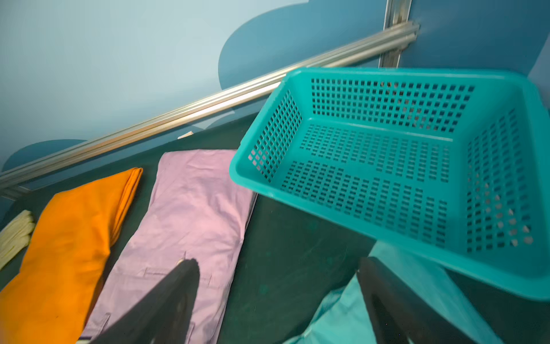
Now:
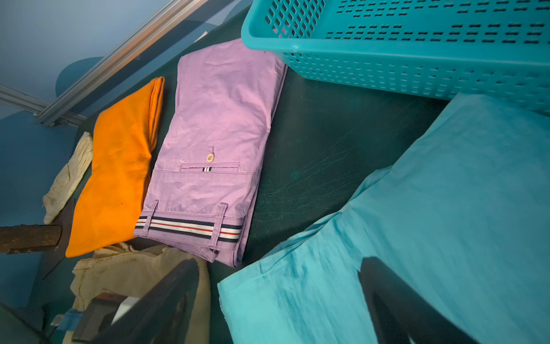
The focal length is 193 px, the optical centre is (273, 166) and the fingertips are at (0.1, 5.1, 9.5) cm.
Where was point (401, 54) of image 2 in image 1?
[341, 221]
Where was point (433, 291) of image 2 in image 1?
out of view
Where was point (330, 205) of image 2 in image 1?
[294, 325]
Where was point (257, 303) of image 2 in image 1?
out of view
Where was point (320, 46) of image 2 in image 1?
[289, 200]
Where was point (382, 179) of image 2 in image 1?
[335, 304]
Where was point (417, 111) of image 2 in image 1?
[357, 240]
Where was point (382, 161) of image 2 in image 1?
[336, 280]
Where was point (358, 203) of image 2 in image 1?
[317, 329]
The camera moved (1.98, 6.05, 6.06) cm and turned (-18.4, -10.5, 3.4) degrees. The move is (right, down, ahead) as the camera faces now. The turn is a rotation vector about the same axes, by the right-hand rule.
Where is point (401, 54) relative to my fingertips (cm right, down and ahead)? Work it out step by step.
Match in image 1: (341, 221)
Lens distortion: small, but non-square pixels can throw off triangulation
Estimated depth: about 15.0 cm
Right of the camera: about 10.0 cm
Down from the camera: about -8.1 cm
Offset = (right, down, depth) - fingertips = (10.0, -8.1, 15.0) - (0.1, 5.1, 9.5) = (9.9, -13.2, 5.5) cm
Between the fingers? no
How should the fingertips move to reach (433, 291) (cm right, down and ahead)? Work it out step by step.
Match in image 1: out of view, so can't triangulate
Estimated depth: about 16.3 cm
Right of the camera: about 13.6 cm
Down from the camera: about 9.9 cm
Offset = (right, down, depth) - fingertips = (13.6, 9.9, 16.3) - (0.1, 5.1, 9.5) = (13.5, 4.8, 6.8) cm
Between the fingers? no
